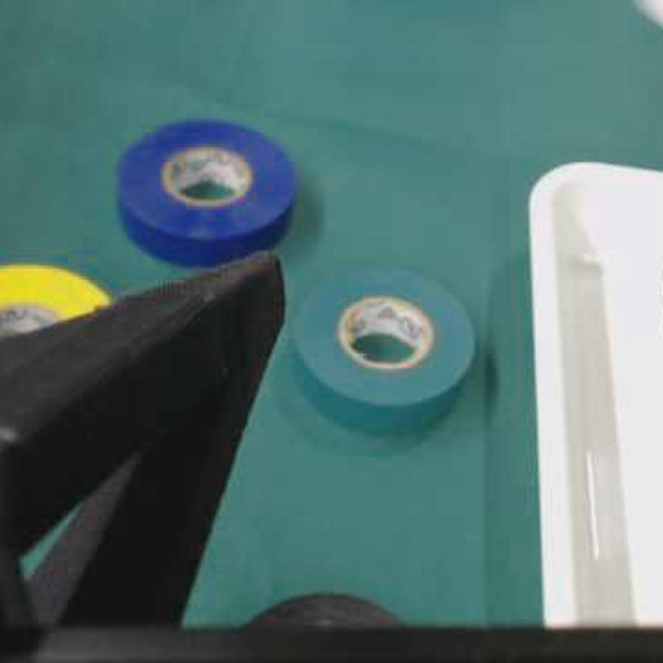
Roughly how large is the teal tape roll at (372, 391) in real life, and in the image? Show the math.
Real size ≈ 6.8 cm
Edges: (306, 368), (473, 330)
Size in the image = √((473 - 306)² + (368 - 330)²) = 171 px
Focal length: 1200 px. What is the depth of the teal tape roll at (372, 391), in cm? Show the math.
Depth = focal length · real size / size in the image = 1200 · 6.8 / 171 = 47.7 cm
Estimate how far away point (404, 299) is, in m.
0.478
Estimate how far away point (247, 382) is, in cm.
14.1
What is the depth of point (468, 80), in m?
0.605
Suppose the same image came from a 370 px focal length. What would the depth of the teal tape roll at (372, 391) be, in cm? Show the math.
Depth = focal length · real size / size in the image = 370 · 6.8 / 171 = 14.7 cm
